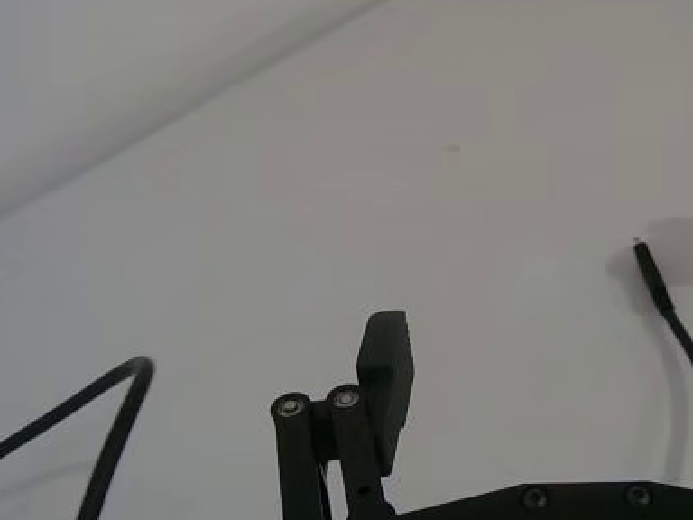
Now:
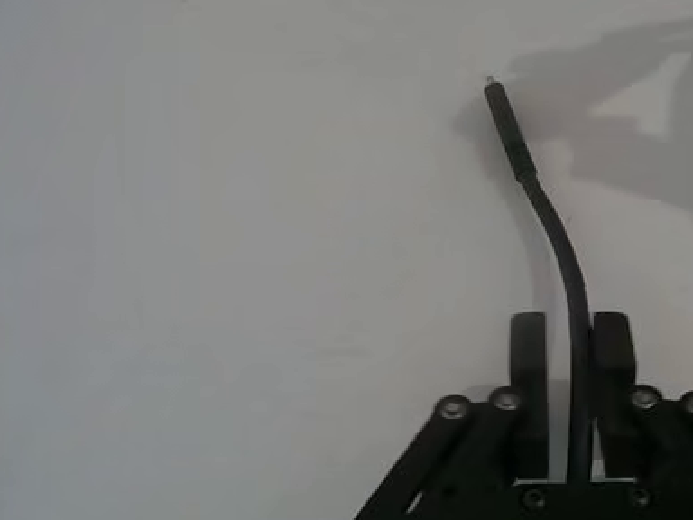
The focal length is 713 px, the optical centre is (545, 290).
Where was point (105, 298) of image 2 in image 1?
hidden
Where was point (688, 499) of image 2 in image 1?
on the gripper
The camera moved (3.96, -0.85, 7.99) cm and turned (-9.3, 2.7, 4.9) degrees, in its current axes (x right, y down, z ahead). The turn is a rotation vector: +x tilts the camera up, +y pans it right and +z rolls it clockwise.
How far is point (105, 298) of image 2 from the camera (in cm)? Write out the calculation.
Match in image 1: hidden, so can't triangulate
Depth ≈ 21.8 cm
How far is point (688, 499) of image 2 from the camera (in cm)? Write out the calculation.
Match in image 1: it moves with the camera, so can't triangulate
Depth ≈ 11.6 cm
